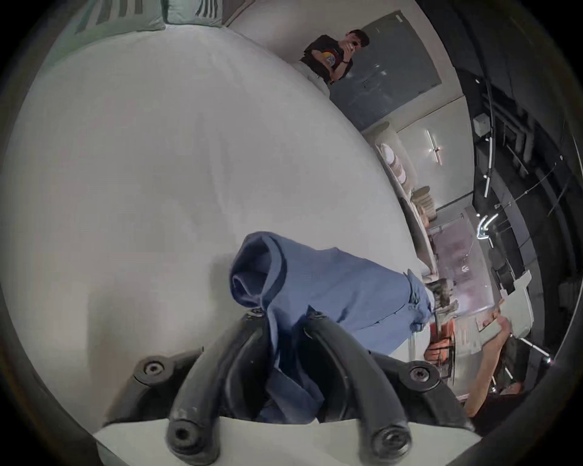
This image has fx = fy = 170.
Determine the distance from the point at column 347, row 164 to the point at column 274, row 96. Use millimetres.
246 millimeters
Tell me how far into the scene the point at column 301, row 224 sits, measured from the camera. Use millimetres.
188 millimeters
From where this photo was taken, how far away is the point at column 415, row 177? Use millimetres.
3117 millimeters
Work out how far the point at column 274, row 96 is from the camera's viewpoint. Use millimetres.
293 millimeters
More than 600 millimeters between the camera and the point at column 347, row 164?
No
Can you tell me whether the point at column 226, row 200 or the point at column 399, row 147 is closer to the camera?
The point at column 226, row 200
